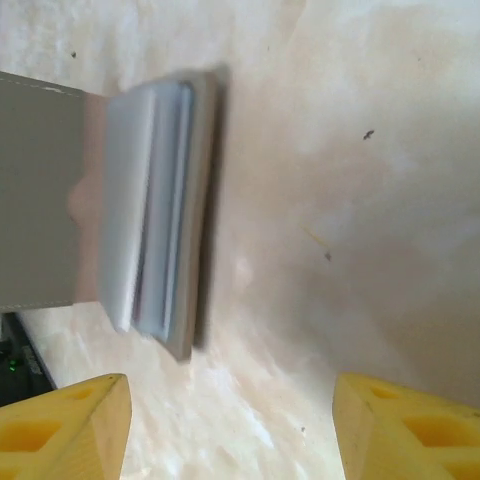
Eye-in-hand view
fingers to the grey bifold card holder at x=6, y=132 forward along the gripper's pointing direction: 4.0 inches.
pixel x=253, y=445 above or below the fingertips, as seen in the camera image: Below.
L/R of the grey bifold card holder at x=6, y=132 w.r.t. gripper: Left.
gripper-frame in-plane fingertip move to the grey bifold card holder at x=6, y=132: Left: 3.8 inches, up: 1.7 inches.
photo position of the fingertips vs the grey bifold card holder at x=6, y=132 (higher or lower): Lower.
